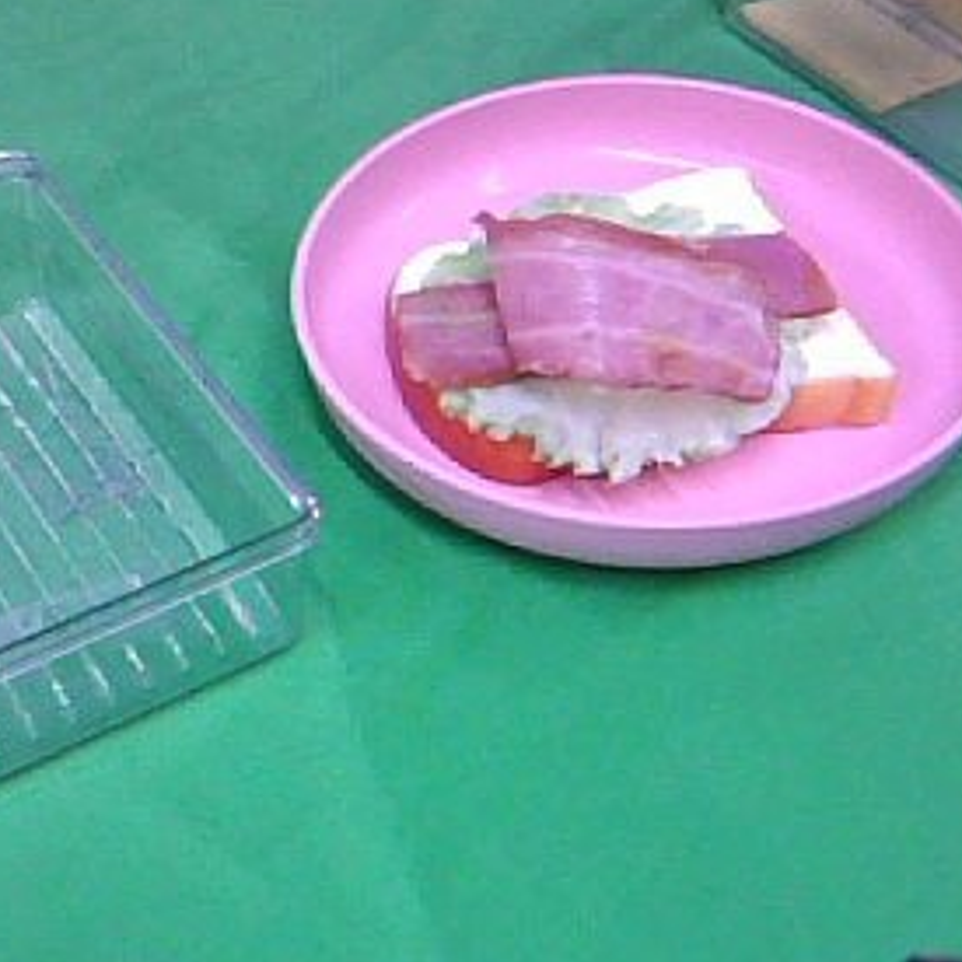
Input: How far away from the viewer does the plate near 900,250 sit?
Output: 54.2 centimeters from the camera.
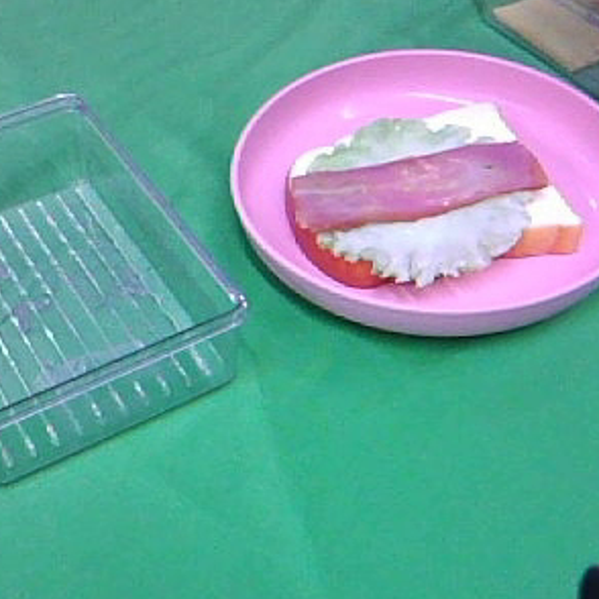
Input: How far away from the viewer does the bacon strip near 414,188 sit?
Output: 50.3 centimeters from the camera.
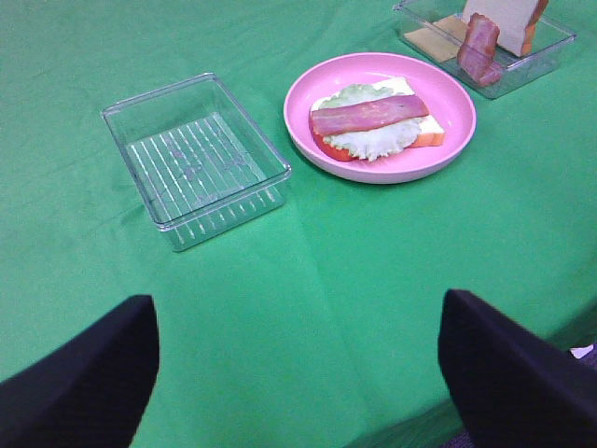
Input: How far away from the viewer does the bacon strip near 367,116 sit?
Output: 50.4 centimeters from the camera.
